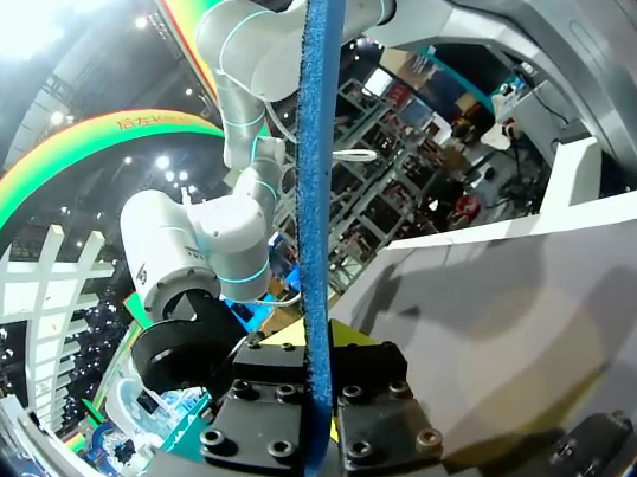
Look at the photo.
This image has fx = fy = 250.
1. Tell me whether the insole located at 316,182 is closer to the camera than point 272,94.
yep
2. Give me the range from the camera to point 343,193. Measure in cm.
231.4 cm
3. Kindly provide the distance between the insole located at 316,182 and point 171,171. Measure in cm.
611.3 cm
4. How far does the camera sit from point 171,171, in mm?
4909 mm
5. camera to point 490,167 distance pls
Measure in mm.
2216 mm
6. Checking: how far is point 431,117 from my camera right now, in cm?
395.4 cm
